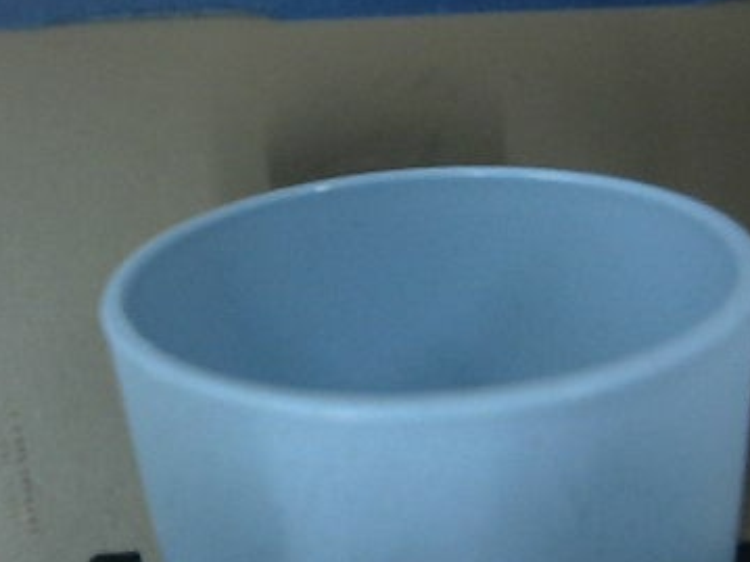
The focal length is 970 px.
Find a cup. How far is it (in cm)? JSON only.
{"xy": [437, 404], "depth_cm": 9.1}
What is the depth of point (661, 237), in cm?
13.9
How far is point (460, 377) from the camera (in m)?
0.154
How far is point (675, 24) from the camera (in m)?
0.153
